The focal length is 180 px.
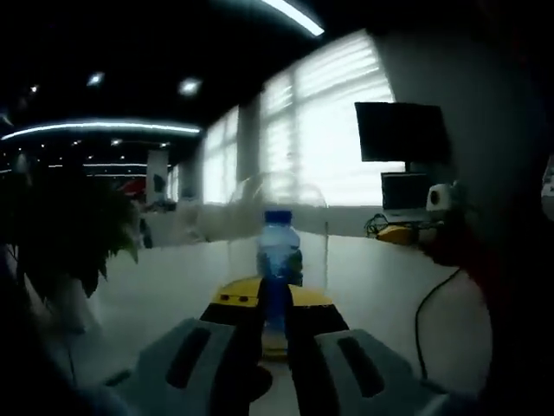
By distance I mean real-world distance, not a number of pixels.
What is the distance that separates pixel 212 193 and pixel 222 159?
0.761m

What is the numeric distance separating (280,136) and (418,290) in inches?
84.28

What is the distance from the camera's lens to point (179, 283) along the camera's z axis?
445 millimetres

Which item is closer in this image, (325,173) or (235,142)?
(325,173)

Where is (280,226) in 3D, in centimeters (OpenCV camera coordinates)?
(-0.1, 3.6, 25.9)

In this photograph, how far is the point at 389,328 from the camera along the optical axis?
0.231 metres

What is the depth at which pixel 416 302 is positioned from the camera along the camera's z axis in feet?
0.911

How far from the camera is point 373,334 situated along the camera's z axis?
0.739ft

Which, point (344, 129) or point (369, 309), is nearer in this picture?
point (369, 309)

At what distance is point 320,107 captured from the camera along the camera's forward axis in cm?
173.8

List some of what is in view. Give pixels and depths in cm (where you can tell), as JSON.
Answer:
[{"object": "clear dome cover", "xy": [279, 228]}, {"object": "potted plant", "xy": [73, 232]}, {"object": "white tabletop", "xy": [377, 277], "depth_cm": 45.5}, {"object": "dark monitor", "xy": [402, 132], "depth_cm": 85.2}, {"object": "Mizone bottle", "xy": [279, 261], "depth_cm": 24.7}]

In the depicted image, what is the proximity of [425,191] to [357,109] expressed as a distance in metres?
0.666

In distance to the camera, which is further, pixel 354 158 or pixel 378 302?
pixel 354 158

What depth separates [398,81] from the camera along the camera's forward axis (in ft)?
3.480

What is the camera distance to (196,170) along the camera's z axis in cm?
445.1

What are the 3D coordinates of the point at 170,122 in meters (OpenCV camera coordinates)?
(-2.507, -1.773, 3.298)

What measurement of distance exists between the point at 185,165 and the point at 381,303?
565.1 centimetres

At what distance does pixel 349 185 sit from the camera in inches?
60.53
